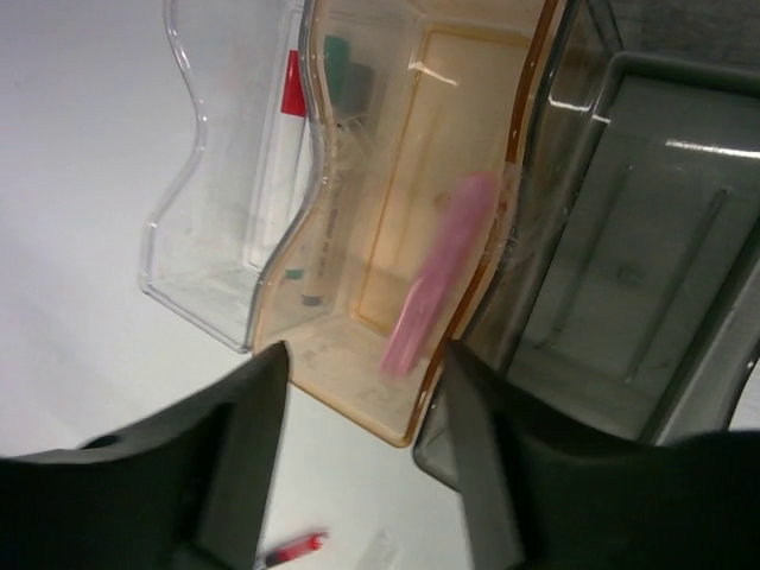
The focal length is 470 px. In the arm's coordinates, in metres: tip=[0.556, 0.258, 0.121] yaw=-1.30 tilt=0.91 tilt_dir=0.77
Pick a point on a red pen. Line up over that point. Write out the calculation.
Red pen: pixel (310, 543)
Spot straight below the gripper: (463, 312)
Offset right in the picture ≈ -0.104 m
Offset up in the picture ≈ -0.156 m
Picture right, in the arm's axes = (cos(yaw), sin(yaw)) = (cos(-1.30), sin(-1.30)) = (0.267, -0.964)
Picture up, in the arm's axes = (-sin(yaw), cos(yaw)) = (0.964, 0.267)
Move = offset right × picture right + offset up × picture up = -0.104 × (0.267, -0.964) + (-0.156) × (0.964, 0.267) = (-0.178, 0.059) m
Goal = tip + move = (0.556, 0.258) + (-0.178, 0.059) = (0.378, 0.317) m
Length of the move = √((-0.178)² + 0.059²) = 0.188 m
Lined up to begin with (within 0.02 m)? 0.188 ≥ 0.02, so no
